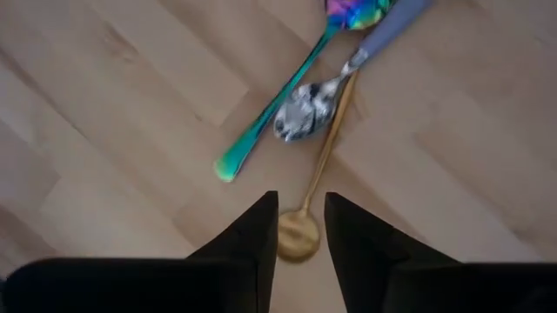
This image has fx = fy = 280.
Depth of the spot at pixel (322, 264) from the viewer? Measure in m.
0.227 m
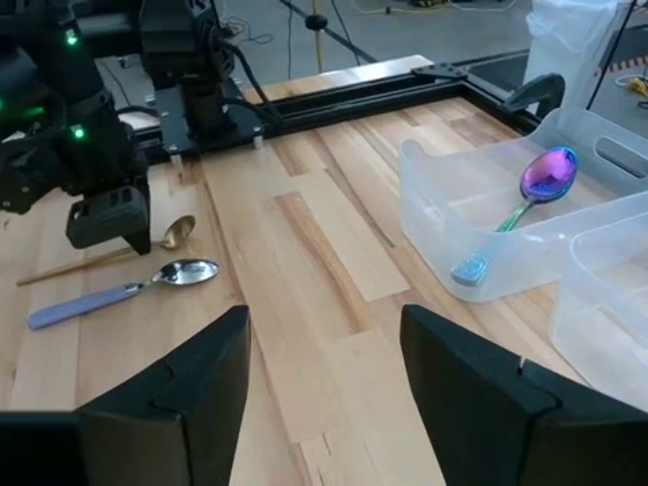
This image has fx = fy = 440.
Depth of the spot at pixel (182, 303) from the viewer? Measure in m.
0.365 m
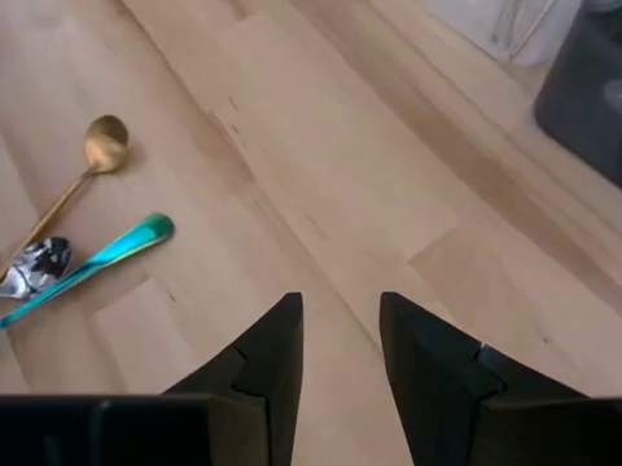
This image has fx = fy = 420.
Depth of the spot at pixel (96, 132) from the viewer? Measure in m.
0.291 m
